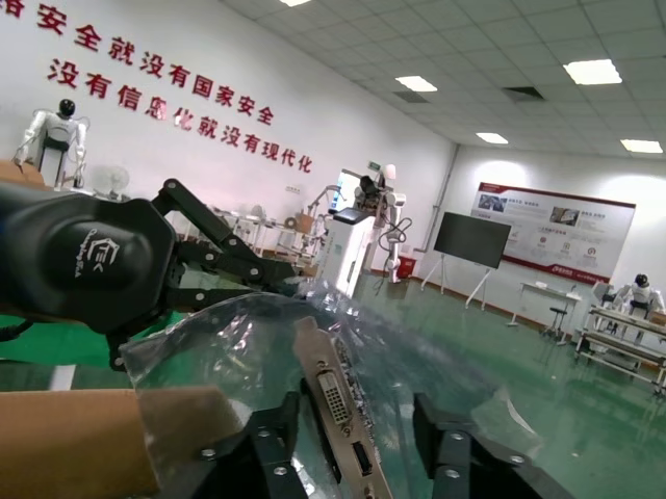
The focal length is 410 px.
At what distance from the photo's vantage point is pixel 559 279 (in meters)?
6.56

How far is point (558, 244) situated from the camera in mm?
6602

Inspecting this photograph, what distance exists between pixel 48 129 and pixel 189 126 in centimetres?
171.6

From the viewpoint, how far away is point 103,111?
16.453ft

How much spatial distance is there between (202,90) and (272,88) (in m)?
1.00

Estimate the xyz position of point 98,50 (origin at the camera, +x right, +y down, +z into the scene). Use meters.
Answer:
(-2.821, -2.407, 4.801)

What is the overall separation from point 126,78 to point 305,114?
2520 mm

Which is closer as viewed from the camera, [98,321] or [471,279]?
[98,321]

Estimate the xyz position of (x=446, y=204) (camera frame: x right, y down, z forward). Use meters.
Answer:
(2.222, -0.955, 8.116)

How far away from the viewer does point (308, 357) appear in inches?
7.04

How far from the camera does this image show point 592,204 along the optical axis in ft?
20.75

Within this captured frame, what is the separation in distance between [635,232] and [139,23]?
7.42m

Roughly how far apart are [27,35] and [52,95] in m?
0.61

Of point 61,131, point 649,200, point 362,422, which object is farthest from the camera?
point 649,200

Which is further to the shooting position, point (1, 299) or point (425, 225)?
point (425, 225)

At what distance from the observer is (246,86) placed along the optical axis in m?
5.75

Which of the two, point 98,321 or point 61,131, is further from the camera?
point 61,131

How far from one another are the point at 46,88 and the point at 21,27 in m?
0.62

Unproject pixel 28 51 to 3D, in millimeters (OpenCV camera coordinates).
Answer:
(-3388, -2222, 4457)

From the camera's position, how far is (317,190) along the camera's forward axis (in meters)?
6.74

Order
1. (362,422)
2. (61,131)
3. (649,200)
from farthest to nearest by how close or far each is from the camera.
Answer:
(649,200) > (61,131) > (362,422)

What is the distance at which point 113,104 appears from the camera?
5.07 meters

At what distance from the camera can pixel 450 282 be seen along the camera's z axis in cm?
741.7
